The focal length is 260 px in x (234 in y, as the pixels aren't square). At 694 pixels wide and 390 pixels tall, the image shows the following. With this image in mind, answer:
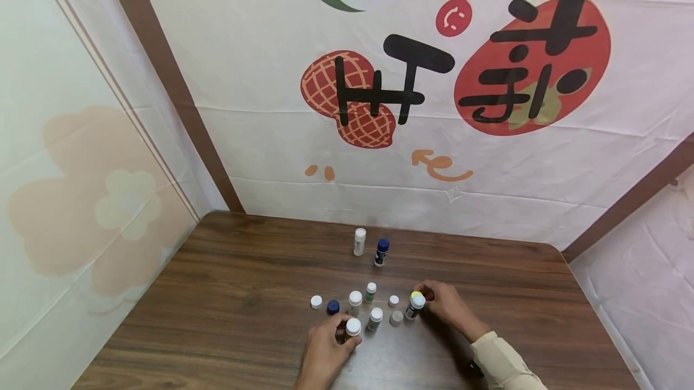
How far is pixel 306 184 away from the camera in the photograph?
2.084 feet

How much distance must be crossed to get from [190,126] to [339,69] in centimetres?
33.9

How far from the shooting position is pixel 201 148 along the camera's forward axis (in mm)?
579

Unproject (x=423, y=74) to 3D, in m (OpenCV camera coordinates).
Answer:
(0.108, -0.226, 0.442)

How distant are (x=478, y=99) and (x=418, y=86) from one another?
113mm

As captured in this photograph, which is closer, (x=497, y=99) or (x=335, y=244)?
(x=497, y=99)

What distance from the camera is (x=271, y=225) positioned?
0.73 meters

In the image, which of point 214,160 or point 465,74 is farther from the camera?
point 214,160

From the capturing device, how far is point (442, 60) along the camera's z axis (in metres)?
0.42

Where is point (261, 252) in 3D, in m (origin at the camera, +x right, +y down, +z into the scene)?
(-0.252, 0.164, 0.664)

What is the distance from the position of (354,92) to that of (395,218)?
383 millimetres

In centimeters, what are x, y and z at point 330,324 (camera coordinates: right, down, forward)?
(-4.7, 23.7, 42.6)

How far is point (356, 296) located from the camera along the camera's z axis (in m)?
0.49

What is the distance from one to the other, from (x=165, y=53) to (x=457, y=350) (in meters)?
0.79

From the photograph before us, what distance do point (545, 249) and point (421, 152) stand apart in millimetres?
501

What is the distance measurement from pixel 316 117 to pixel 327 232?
0.36 metres

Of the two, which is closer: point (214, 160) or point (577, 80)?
point (577, 80)

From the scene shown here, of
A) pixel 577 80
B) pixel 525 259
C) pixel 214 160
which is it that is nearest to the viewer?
pixel 577 80

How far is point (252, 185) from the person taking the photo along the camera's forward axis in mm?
650

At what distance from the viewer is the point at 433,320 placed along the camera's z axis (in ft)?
1.81

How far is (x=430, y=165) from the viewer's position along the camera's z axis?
1.916ft

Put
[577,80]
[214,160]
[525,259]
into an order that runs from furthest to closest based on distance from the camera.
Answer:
1. [525,259]
2. [214,160]
3. [577,80]

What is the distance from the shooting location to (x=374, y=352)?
507 mm
